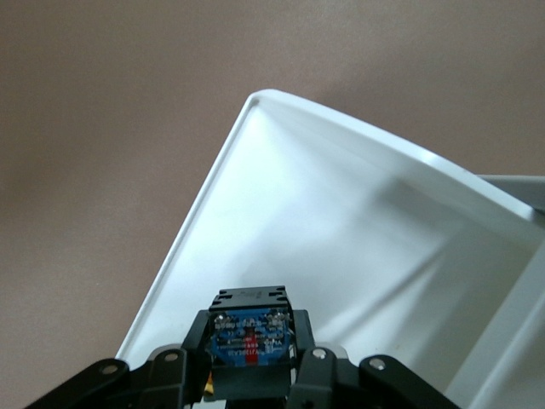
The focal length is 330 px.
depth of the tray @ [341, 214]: 0.219 m.
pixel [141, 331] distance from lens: 0.234 m.
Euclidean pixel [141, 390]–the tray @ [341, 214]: 0.154 m.
